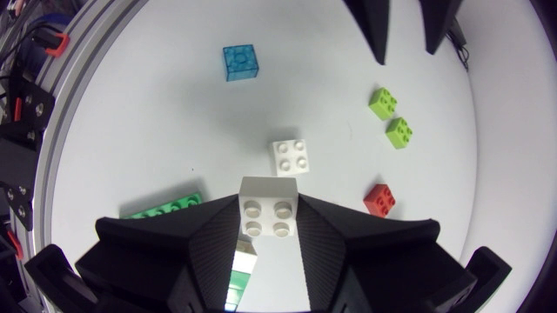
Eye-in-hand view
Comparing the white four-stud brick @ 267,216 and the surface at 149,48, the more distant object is the surface at 149,48.
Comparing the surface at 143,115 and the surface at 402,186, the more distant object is the surface at 402,186.
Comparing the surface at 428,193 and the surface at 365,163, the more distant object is the surface at 428,193.
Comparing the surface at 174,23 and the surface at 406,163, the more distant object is the surface at 406,163.
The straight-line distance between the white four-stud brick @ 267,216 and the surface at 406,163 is 24.8cm.
